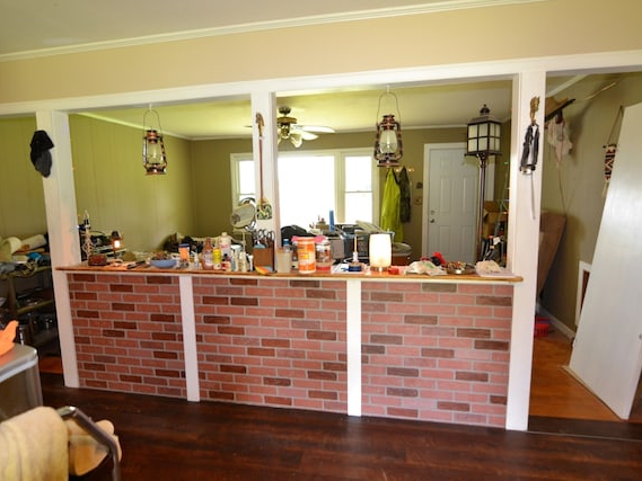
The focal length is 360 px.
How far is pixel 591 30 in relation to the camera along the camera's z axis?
71.3 inches

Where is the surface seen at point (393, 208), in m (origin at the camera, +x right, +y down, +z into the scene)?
(1.12, -0.49, 5.55)

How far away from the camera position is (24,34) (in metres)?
2.15

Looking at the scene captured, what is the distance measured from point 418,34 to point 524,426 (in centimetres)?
232

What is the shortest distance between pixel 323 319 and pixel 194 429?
1011 millimetres

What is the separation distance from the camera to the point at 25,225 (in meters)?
3.51

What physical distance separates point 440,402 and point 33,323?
3.43m

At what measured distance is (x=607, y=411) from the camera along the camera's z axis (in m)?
2.22

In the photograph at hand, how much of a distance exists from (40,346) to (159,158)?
2221 millimetres

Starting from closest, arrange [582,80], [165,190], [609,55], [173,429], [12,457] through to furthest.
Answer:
[12,457]
[609,55]
[173,429]
[582,80]
[165,190]

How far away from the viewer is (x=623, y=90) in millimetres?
2617

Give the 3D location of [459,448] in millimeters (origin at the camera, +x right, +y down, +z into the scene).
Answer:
(754, 1134, 1938)

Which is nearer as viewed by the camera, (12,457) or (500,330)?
(12,457)

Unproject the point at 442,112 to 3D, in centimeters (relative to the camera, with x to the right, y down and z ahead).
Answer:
(154, -163, 452)

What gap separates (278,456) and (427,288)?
1.23 metres

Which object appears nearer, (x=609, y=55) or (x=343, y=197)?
(x=609, y=55)

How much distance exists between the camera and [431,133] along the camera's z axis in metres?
5.53

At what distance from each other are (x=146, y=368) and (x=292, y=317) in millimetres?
1154

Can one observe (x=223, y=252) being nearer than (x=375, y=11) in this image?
No

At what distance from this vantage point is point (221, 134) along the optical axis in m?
6.04

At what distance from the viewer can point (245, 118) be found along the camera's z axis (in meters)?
4.68

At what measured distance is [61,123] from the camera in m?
2.49

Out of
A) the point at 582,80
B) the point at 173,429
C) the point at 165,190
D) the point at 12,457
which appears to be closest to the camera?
the point at 12,457
